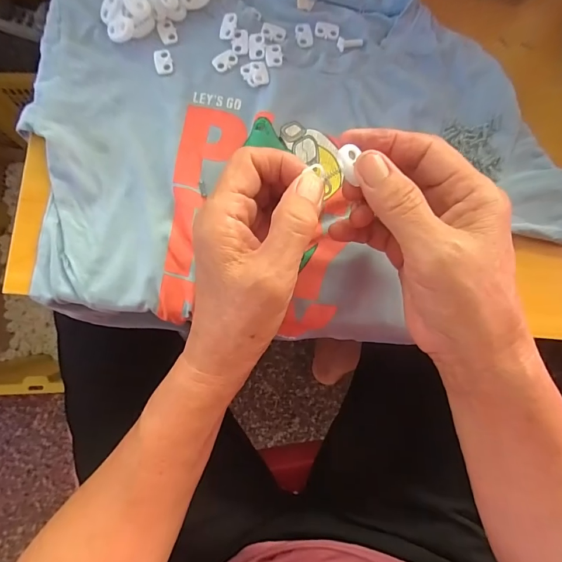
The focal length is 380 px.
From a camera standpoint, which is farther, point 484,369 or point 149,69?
point 149,69

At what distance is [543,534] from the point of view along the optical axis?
0.706 feet

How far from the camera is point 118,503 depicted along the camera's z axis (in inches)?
8.71

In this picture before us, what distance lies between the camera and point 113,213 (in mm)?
264

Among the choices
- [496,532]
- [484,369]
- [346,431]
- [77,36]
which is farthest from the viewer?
[346,431]

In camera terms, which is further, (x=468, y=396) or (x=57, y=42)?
(x=57, y=42)

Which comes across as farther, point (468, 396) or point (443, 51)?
point (443, 51)

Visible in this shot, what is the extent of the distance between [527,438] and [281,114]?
257 millimetres

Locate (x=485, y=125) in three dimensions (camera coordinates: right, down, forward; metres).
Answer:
(0.153, -0.116, 0.282)

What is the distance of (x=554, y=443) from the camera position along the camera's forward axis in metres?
0.195

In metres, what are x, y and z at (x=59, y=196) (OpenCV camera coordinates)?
(-0.153, -0.059, 0.261)

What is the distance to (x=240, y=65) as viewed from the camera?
284 millimetres

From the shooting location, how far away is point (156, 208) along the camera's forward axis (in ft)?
0.863

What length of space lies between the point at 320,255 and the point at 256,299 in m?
0.096

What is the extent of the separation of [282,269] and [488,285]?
9.7 cm

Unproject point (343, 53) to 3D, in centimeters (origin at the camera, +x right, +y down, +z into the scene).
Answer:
(4.8, -17.4, 28.8)

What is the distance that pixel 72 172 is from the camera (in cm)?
26.2

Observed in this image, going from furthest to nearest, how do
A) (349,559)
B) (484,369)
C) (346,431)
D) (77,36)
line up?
(346,431) > (349,559) > (77,36) > (484,369)

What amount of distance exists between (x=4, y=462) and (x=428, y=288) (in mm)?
884

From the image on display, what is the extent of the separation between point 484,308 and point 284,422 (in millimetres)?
664

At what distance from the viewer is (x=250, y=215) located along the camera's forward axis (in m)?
0.209

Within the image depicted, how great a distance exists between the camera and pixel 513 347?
0.601 ft

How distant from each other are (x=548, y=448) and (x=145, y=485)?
0.720 ft
